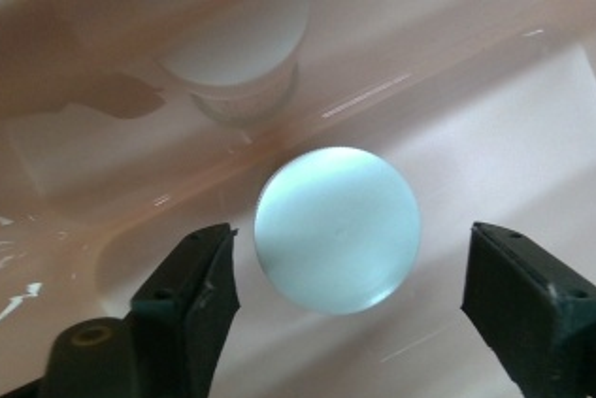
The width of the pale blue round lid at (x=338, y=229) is 4 cm.
